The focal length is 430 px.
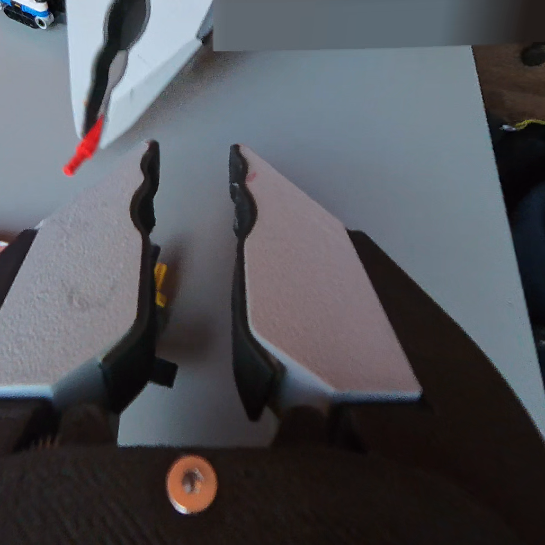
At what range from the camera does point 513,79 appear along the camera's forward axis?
4.260ft

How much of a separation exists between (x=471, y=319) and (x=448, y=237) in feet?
0.125

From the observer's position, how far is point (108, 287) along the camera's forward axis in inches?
3.08

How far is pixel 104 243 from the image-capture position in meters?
0.086

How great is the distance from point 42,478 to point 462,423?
0.056m

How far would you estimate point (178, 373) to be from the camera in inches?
6.84

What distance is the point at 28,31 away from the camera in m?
0.206

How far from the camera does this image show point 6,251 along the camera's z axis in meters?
0.080

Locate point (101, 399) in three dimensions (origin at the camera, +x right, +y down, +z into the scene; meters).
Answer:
(-0.029, 0.020, 0.071)

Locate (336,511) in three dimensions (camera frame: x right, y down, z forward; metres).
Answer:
(0.006, 0.025, 0.056)

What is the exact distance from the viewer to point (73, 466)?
2.10 inches

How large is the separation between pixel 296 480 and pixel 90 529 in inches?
0.93

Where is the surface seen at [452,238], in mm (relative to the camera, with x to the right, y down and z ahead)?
(82, -20, 224)

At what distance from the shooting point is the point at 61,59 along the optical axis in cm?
20.6

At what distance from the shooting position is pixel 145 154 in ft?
0.369
